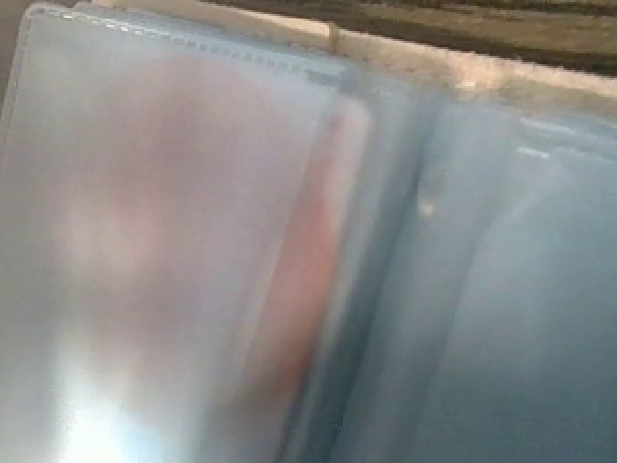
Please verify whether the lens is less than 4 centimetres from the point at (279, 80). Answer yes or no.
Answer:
no
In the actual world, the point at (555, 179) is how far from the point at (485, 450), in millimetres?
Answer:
~28 millimetres
